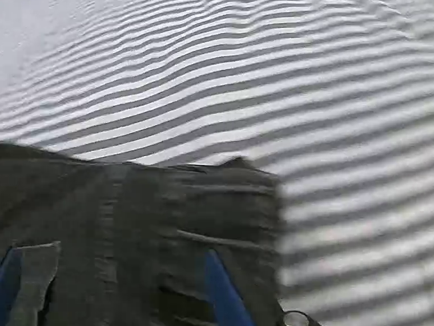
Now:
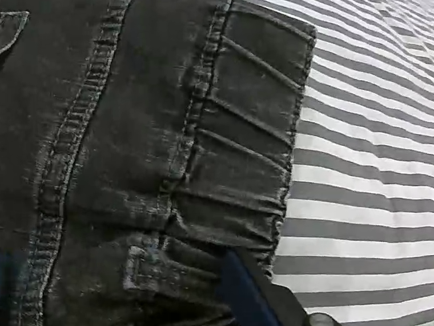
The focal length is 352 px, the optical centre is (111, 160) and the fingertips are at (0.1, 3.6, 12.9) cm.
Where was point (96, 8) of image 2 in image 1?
[96, 227]
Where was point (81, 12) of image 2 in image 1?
[88, 232]
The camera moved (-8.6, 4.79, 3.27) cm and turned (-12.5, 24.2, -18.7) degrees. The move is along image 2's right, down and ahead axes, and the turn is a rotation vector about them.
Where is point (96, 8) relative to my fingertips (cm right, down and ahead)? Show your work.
Match in image 1: (96, 227)
Lens distortion: large, but it has little effect on this depth
Corrected for the turn = (96, 227) rotated by (12.5, -24.2, 18.7) degrees = (-73, 117)
Parallax in x = -73 − 96 = -169 px
Pixels from centre = -73 − 111 = -184 px
Depth = (focal length × move right − pixels from centre × move ahead) / parallax = (352 × (-8.6) − (-184) × 3.27) / (-169) = (-3027.2 − (-601.68)) / (-169) = -2425.52 / (-169) = 14.4 cm
Right of the camera ≈ -0.6 cm
Down from the camera ≈ -6.6 cm
Offset = (right, down, depth) − fingertips = (-0.6, -6.6, 14.4) − (0.1, 3.6, 12.9) = (-0.7, -10.2, 1.5) cm
Is that point where the fingertips would close? no
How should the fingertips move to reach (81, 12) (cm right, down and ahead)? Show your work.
Match in image 1: (88, 232)
Lens distortion: large, but it has little effect on this depth
Corrected for the turn = (88, 232) rotated by (12.5, -24.2, 18.7) degrees = (-84, 120)
Parallax in x = -84 − 81 = -165 px
Pixels from centre = -84 − 111 = -195 px
Depth = (focal length × move right − pixels from centre × move ahead) / parallax = (352 × (-8.6) − (-195) × 3.27) / (-165) = (-3027.2 − (-637.65)) / (-165) = -2389.55 / (-165) = 14.5 cm
Right of the camera ≈ -1.3 cm
Down from the camera ≈ -6.5 cm
Offset = (right, down, depth) − fingertips = (-1.3, -6.5, 14.5) − (0.1, 3.6, 12.9) = (-1.4, -10.1, 1.6) cm
Is that point where the fingertips would close? no
